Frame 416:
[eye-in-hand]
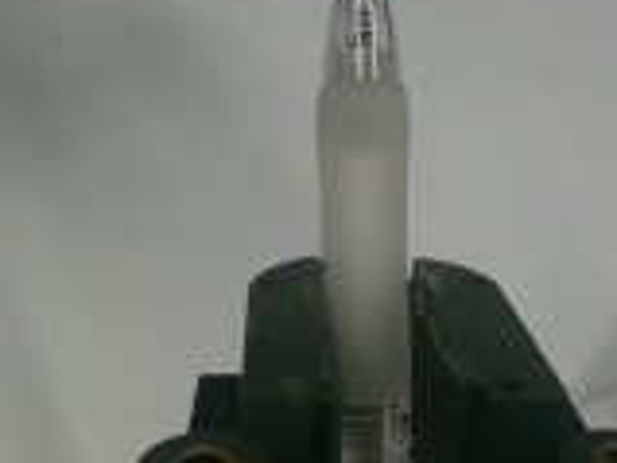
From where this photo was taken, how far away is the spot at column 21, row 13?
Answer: Looks like 28.5 centimeters.
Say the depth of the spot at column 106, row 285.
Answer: 22.3 centimeters.
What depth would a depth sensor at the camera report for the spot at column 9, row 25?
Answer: Close to 28.1 centimeters.
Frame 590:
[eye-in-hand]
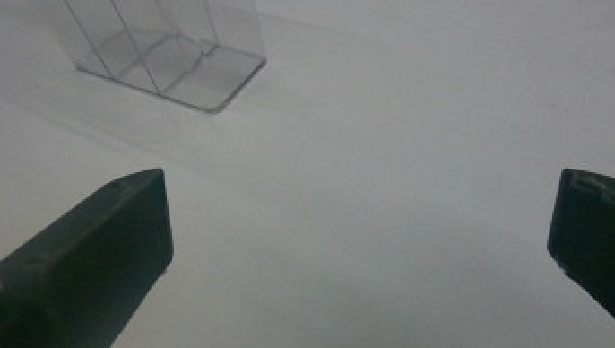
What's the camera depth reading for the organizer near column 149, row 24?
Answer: The depth is 18.9 centimeters.
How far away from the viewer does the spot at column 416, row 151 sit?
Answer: The depth is 19.4 centimeters.
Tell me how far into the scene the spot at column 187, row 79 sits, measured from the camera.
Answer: Somewhere near 22.7 centimeters.
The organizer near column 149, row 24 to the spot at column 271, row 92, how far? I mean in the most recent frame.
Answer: My estimate is 7.6 centimeters.
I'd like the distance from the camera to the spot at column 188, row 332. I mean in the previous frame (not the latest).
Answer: 21.7 centimeters from the camera.
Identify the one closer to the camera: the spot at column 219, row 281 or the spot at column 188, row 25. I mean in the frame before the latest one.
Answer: the spot at column 219, row 281
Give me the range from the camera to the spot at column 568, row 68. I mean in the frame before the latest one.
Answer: Close to 29.2 centimeters.
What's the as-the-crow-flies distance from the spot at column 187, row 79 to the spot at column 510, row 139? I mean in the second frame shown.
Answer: Best guess: 17.9 centimeters.
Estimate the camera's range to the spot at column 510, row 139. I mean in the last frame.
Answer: The spot at column 510, row 139 sits about 19.2 centimeters away.
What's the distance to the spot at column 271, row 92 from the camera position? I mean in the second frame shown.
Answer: About 23.6 centimeters from the camera.
